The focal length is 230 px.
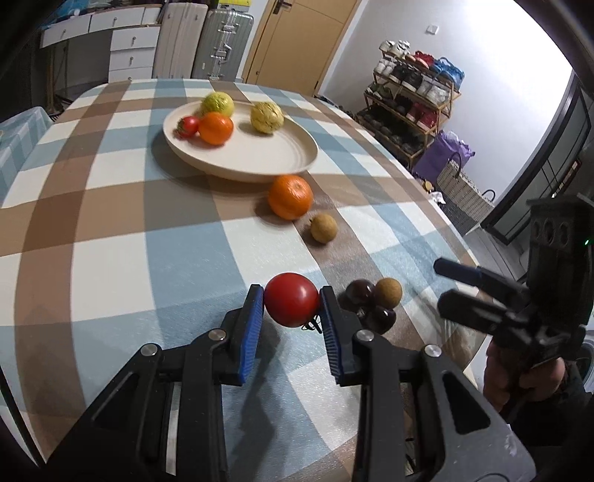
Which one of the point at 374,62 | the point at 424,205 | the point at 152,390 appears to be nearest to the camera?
the point at 152,390

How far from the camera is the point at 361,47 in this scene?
67.68 inches

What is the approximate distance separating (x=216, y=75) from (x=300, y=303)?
177.4 centimetres

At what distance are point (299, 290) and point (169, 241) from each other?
106 millimetres

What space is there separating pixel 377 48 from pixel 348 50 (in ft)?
1.336

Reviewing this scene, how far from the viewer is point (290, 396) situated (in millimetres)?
114

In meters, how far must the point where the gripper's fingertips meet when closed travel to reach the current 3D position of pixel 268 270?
0.044

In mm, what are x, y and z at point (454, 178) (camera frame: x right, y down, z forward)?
(794, -260, 885)

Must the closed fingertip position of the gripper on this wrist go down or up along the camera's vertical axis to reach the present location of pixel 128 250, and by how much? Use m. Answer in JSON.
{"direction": "up", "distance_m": 0.021}

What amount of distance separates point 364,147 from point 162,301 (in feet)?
1.475

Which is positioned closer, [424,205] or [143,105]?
[143,105]

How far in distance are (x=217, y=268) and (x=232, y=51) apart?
172.5cm

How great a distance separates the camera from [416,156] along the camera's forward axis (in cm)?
139.8

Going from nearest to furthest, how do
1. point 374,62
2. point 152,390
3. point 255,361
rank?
1. point 152,390
2. point 255,361
3. point 374,62

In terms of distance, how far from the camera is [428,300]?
0.209 m

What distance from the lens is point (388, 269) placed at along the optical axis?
0.218 meters

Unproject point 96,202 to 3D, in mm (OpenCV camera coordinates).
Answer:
(-172, -26, 146)

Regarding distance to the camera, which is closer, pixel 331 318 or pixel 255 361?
pixel 331 318

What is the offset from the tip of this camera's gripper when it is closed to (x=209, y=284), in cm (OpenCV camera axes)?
(-5.6, 0.1, 1.5)

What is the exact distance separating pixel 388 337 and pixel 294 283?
0.109 m

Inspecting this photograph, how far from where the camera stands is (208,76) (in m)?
1.293

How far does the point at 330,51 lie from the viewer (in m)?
1.919

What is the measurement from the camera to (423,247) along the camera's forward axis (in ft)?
0.890

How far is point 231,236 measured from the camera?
0.587 feet

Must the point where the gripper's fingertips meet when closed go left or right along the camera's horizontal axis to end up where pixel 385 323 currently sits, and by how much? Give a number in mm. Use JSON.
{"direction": "right", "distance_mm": 70}

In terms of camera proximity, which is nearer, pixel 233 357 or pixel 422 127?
pixel 233 357

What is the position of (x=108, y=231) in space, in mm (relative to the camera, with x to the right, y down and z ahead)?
(-144, 0, 136)
